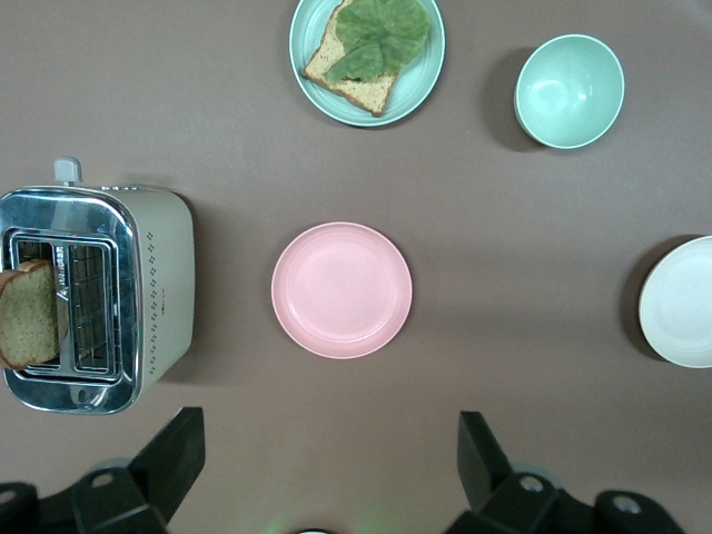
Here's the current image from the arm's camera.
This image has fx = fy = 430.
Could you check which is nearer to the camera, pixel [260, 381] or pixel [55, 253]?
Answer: pixel [55, 253]
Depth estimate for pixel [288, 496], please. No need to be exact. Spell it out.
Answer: seventy centimetres
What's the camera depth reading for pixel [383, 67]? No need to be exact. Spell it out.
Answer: fifty-four centimetres
